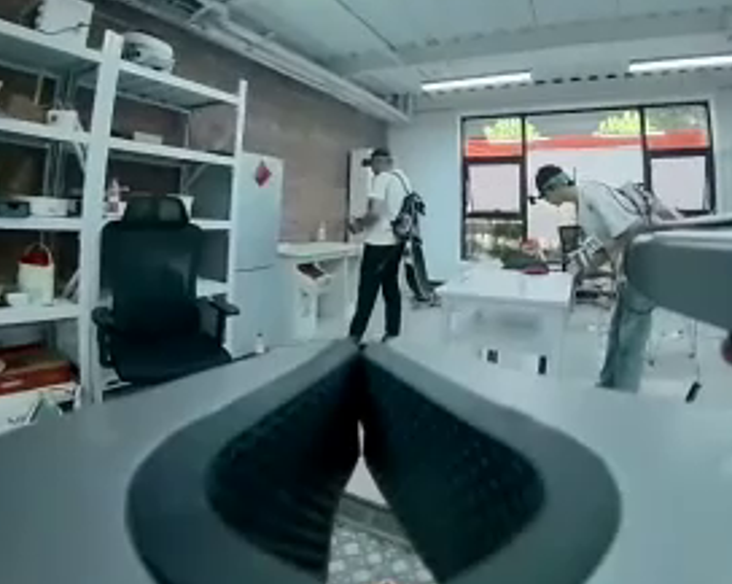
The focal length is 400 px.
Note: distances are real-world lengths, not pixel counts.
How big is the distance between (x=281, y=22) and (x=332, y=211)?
2309 millimetres

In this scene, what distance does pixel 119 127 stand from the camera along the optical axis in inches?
90.67

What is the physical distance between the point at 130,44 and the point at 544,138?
5.126 metres

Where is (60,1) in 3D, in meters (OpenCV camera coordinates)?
(-1.506, -1.274, 1.299)

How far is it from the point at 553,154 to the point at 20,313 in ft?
18.934

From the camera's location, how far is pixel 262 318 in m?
3.116

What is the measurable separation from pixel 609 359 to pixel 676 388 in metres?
0.714

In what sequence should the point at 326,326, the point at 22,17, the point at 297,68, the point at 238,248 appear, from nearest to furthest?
the point at 22,17 → the point at 238,248 → the point at 297,68 → the point at 326,326

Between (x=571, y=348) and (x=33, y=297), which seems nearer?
(x=33, y=297)

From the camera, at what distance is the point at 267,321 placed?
319.4cm

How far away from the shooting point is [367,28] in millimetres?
3209

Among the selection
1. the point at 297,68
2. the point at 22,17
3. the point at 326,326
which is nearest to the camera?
the point at 22,17

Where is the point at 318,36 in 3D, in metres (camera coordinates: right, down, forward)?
(-0.461, -2.477, 3.415)

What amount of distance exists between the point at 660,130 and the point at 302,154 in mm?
4654

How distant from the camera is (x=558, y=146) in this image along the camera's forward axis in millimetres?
5027

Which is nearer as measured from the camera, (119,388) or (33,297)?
(33,297)

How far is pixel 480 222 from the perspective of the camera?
568.0 centimetres

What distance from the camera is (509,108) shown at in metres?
5.057

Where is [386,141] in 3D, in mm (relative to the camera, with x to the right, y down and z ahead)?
(326, -2248, 5853)

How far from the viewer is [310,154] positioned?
4.293 metres

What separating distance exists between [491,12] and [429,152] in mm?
2847

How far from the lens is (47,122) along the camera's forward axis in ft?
4.902

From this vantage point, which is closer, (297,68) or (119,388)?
(119,388)
